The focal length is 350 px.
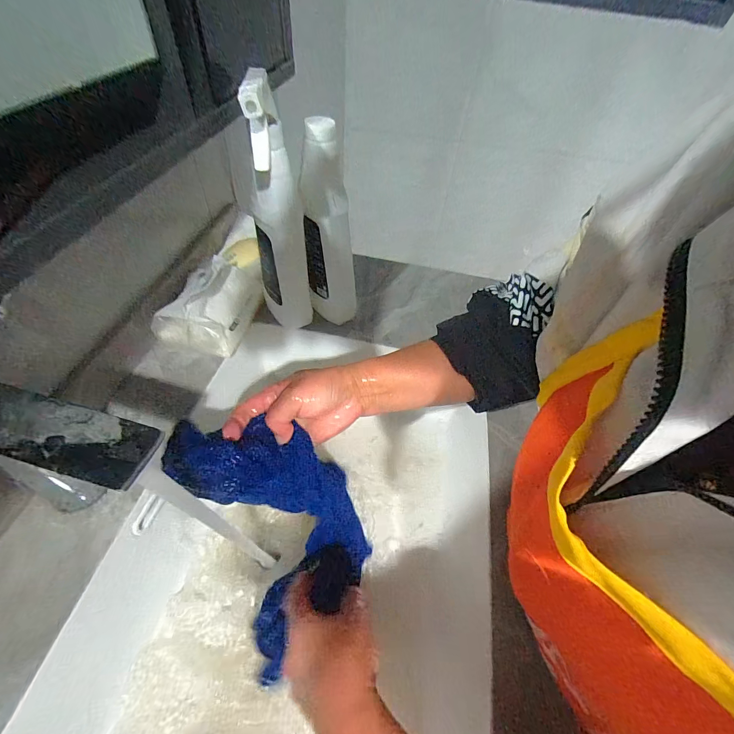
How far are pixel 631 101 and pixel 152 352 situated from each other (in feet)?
5.128

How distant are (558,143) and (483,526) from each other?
1.399 metres

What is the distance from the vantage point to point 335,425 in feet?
1.115

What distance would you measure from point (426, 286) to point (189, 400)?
0.384 m

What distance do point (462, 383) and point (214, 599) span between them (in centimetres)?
35.2

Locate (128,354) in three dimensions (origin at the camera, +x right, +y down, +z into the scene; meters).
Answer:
(-0.286, -0.015, 0.433)

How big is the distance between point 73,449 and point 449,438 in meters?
0.422

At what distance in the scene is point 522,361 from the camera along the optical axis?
12.42 inches

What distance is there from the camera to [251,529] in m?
0.421

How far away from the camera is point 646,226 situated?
18.1cm

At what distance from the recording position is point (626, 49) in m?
1.093

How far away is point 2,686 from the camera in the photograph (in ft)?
0.819

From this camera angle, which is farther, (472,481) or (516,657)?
(472,481)

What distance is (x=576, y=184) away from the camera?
1317 mm

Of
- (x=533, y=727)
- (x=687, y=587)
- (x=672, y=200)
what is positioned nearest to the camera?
(x=687, y=587)

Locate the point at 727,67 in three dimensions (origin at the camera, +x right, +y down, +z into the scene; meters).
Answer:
(1.032, -0.855, 1.000)

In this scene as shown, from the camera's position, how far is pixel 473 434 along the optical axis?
50.4 cm

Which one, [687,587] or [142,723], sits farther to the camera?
[142,723]

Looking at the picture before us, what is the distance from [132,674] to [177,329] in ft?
1.140

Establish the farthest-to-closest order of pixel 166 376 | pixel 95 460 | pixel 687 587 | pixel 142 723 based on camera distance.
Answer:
1. pixel 166 376
2. pixel 142 723
3. pixel 95 460
4. pixel 687 587

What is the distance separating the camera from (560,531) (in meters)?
0.159

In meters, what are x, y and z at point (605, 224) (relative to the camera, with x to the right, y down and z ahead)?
(0.131, -0.078, 0.191)

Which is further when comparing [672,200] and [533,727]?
[533,727]
